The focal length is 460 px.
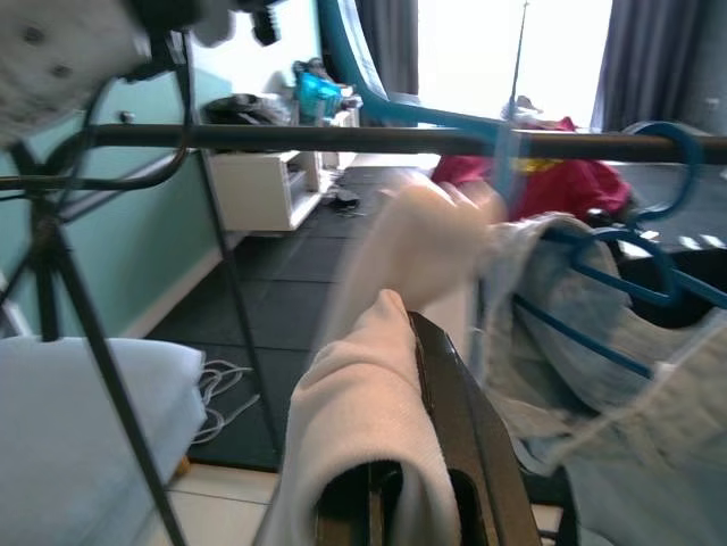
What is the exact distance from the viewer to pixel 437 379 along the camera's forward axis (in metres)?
0.075

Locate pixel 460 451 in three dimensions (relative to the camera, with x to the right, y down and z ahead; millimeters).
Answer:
(14, 26, 64)

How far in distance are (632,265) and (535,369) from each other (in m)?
0.106

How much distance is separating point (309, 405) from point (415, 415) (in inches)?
0.66

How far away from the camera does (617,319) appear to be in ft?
1.005

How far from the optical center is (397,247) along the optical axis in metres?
0.106

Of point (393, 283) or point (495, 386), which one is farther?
point (495, 386)

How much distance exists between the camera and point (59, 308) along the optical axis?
0.465 metres

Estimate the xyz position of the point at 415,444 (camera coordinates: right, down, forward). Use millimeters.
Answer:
(7, 24, 61)

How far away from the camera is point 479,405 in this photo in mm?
72

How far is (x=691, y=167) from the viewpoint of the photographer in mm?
274

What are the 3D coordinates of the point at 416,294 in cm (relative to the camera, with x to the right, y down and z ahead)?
(1.3, 0.6, 10.8)

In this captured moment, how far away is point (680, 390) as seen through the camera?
231 millimetres

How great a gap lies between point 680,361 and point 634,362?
6.1 centimetres

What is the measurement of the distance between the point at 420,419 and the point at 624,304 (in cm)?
29.6

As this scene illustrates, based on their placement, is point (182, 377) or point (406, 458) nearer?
point (406, 458)

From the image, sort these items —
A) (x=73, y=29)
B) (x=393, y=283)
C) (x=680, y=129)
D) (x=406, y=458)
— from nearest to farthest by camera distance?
1. (x=406, y=458)
2. (x=393, y=283)
3. (x=73, y=29)
4. (x=680, y=129)

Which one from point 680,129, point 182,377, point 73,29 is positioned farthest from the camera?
point 182,377

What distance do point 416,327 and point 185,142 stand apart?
0.804ft

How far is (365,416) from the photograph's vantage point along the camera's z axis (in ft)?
0.207

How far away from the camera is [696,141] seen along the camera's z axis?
277 millimetres
